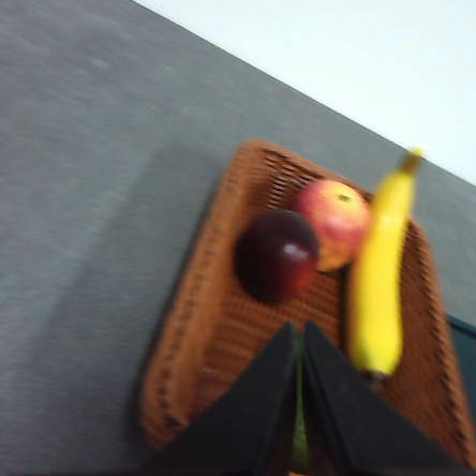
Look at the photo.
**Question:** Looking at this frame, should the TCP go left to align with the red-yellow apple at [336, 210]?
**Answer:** no

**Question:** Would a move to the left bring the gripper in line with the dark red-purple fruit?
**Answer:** yes

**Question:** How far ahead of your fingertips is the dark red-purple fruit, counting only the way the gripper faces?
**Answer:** 199mm

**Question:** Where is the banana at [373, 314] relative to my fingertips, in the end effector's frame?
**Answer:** right by 53mm / down by 118mm / forward by 203mm

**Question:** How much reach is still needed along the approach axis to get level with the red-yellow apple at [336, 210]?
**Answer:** 253mm

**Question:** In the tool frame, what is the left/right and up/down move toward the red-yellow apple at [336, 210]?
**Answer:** right by 28mm / down by 56mm

